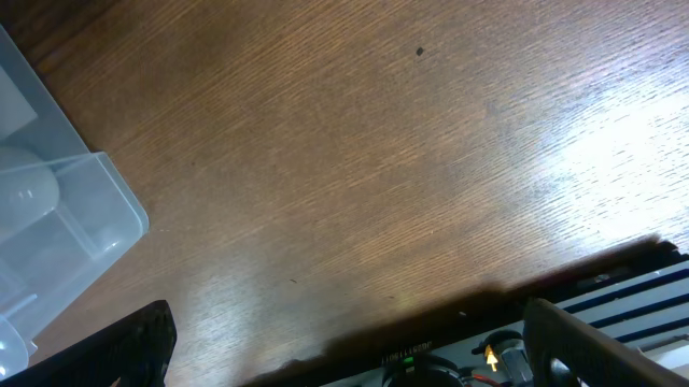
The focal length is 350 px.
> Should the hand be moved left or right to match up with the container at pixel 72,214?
left
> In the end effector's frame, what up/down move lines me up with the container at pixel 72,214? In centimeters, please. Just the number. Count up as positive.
-6.8
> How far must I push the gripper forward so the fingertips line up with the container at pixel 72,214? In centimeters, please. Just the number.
18.6
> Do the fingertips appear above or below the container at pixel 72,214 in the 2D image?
below
